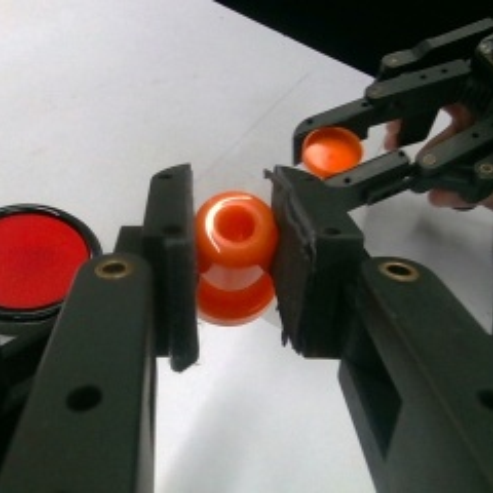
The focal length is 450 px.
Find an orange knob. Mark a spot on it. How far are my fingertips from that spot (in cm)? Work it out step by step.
Where the fingertips would meet: pixel (221, 227), depth ~ 10.8 cm
Orange knob: pixel (235, 229), depth ~ 10.4 cm
Forward = object depth - fingertip depth = 10.4 - 10.8 = -0.4 cm
Right of the fingertips ~ 0.3 cm
Down from the fingertips ~ 0.0 cm
Total distance = sqrt(forward**2 + right**2 + down**2) = sqrt((-0.4)**2 + 0.3**2 + 0.0**2) = 0.5 cm
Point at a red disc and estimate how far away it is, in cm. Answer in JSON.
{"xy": [27, 251], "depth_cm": 20.7}
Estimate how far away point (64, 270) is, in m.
0.206
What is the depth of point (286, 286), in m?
0.093
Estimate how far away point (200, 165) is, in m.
0.300
